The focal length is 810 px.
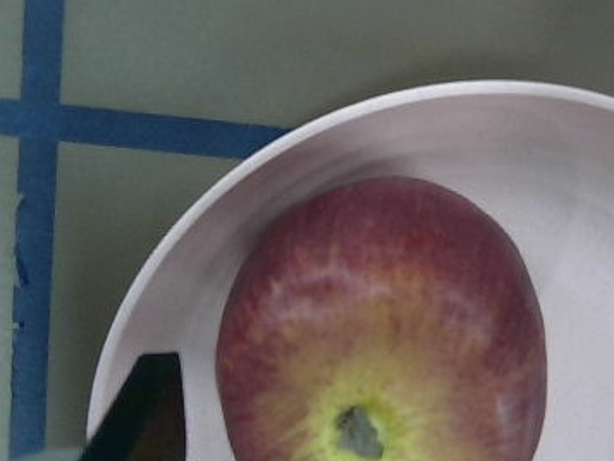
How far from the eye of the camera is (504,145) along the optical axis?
7.80 inches

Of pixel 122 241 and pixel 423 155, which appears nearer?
pixel 423 155

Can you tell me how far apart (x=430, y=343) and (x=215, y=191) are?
0.07 metres

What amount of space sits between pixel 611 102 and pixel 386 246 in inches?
2.63

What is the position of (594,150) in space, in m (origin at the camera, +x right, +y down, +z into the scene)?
(0.071, -0.020, 0.193)

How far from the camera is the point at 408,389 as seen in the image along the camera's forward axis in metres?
0.15

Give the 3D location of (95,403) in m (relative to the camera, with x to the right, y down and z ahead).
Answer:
(-0.051, 0.042, 0.204)

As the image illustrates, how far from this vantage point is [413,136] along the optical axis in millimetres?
195

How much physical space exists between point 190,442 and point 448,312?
10.4 centimetres

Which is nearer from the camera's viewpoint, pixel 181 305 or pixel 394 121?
pixel 394 121

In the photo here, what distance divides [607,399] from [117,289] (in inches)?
5.56

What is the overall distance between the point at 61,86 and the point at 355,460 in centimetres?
12.0

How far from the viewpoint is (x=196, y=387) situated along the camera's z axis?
0.22m

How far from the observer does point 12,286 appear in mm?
225

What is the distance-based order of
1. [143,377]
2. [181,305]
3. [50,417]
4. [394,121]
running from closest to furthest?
1. [143,377]
2. [394,121]
3. [181,305]
4. [50,417]

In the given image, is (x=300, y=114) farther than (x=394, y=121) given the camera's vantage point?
Yes

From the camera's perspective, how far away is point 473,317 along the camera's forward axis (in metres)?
0.15

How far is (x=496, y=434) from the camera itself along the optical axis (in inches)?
6.03

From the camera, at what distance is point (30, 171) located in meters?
0.22

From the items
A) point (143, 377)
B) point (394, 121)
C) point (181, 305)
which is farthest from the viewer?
point (181, 305)

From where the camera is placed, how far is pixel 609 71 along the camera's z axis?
0.20 meters

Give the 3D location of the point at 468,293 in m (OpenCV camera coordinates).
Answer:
(0.031, 0.012, 0.154)
